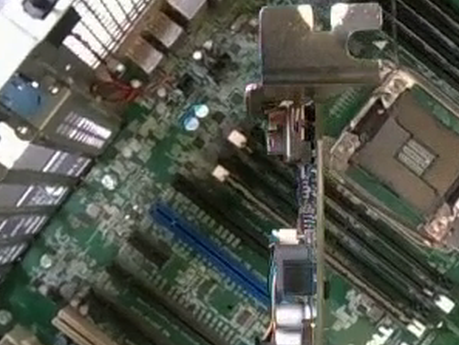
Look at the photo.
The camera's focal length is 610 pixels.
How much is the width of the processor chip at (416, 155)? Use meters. 0.054 meters
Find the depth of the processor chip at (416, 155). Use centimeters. 34.7 centimeters
